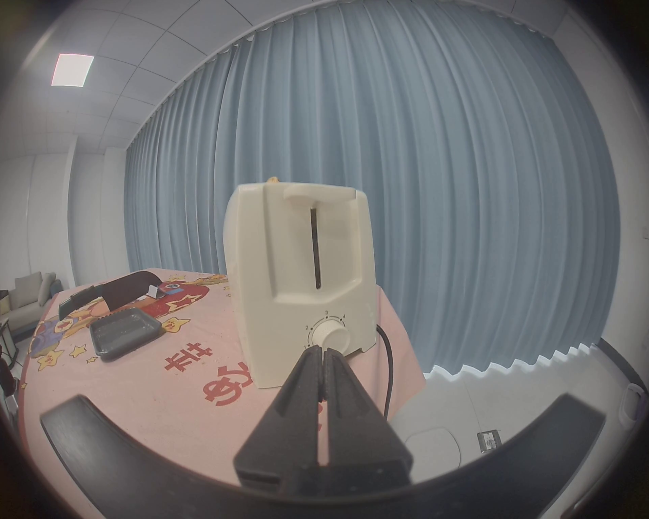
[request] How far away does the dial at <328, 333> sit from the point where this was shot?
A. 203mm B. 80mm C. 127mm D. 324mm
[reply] C. 127mm
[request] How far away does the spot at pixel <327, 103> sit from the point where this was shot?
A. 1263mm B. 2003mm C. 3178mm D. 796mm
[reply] D. 796mm
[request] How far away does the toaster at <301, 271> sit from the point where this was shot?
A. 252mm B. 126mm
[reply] B. 126mm
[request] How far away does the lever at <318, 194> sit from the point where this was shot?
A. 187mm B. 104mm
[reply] B. 104mm
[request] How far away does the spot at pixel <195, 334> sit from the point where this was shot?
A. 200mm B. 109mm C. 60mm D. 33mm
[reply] A. 200mm
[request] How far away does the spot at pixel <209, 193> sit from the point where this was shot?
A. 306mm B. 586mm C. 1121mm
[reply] C. 1121mm
